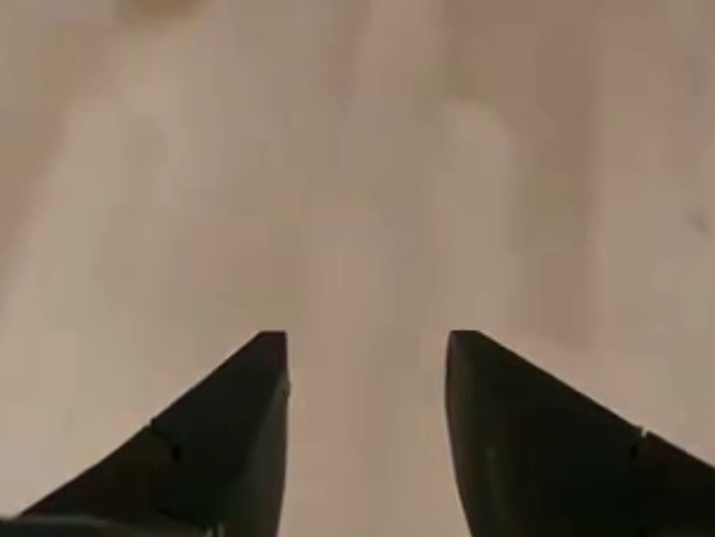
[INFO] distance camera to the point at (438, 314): 38.7 cm
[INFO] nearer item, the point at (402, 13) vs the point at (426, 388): the point at (426, 388)
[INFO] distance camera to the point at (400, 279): 38.9 cm
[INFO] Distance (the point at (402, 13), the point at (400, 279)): 17.2 cm
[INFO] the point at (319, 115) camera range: 41.3 cm
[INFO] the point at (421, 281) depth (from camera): 39.1 cm
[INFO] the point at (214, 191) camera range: 38.0 cm
